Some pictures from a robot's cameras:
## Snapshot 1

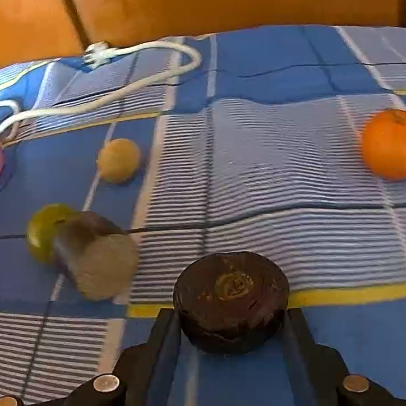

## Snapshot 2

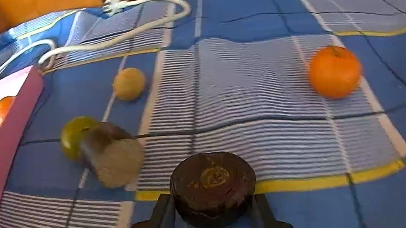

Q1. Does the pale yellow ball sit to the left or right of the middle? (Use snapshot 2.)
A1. left

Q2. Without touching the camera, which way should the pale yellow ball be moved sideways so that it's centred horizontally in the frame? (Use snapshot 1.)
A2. right

